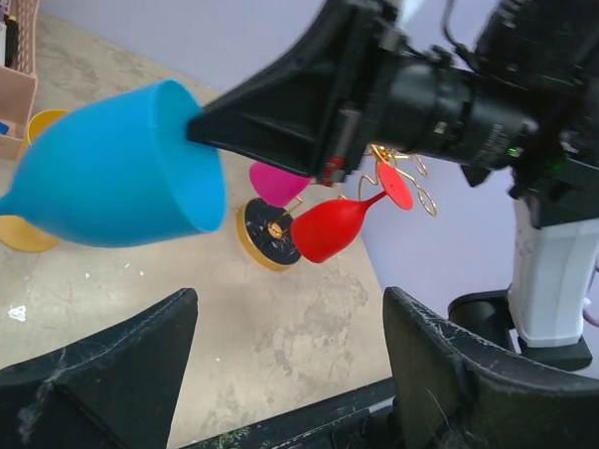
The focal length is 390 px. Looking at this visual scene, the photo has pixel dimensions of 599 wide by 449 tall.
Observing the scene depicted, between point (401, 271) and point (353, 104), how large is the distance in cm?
84.1

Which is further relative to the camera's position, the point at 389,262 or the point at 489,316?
the point at 389,262

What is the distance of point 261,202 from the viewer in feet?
2.560

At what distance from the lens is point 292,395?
0.626 m

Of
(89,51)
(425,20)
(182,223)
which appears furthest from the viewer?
(425,20)

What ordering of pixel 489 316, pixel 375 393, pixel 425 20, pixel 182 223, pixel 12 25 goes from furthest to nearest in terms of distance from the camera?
pixel 425 20, pixel 375 393, pixel 12 25, pixel 489 316, pixel 182 223

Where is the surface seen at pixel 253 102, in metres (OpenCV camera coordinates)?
(-0.026, -0.069, 0.222)

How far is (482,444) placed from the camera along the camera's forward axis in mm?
65

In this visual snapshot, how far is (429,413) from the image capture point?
9.3cm

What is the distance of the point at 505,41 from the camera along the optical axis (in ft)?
0.667

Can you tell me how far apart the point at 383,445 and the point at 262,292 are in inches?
13.15

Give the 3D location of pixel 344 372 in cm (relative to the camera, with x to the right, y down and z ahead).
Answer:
(8.7, 28.5, 73.8)

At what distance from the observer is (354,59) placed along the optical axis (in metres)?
0.195

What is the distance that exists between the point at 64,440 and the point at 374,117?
0.187m

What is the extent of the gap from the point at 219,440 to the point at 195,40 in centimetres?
72.7

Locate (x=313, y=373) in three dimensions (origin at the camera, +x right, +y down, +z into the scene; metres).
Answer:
(0.025, 0.265, 0.682)

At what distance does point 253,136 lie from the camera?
0.770 ft

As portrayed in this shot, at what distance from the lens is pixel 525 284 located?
338mm

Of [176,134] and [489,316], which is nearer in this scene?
[176,134]

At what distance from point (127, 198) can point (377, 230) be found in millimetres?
933

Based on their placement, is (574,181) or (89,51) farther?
(89,51)

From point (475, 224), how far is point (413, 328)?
862mm

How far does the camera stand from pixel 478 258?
2.844ft
